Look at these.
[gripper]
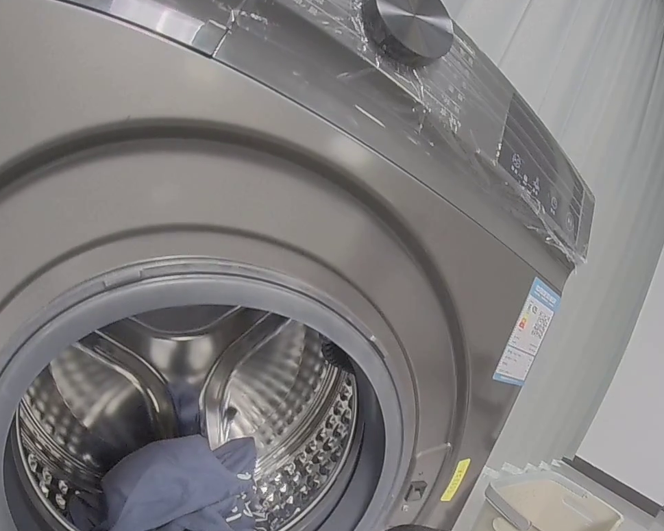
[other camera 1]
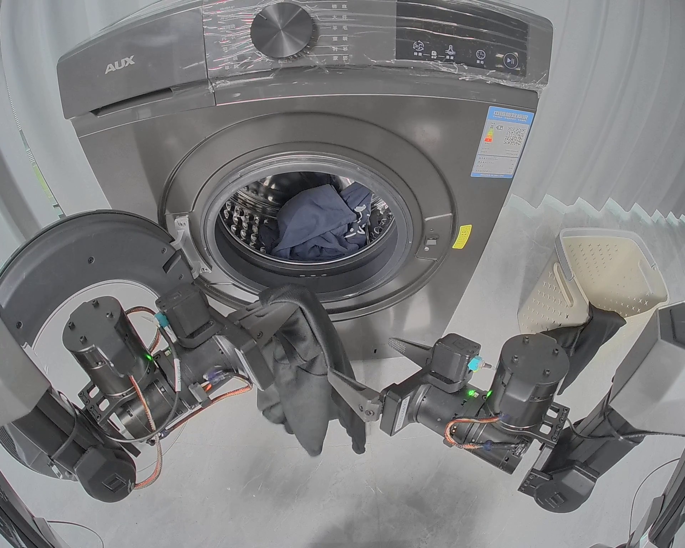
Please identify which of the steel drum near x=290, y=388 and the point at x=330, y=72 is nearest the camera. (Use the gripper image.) point at x=330, y=72
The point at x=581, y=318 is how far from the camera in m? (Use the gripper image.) 1.398
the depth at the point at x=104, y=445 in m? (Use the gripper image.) 0.445
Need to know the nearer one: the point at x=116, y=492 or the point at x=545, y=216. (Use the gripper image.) point at x=545, y=216
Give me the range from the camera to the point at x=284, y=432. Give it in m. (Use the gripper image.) 0.571
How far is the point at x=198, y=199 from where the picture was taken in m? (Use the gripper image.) 0.193
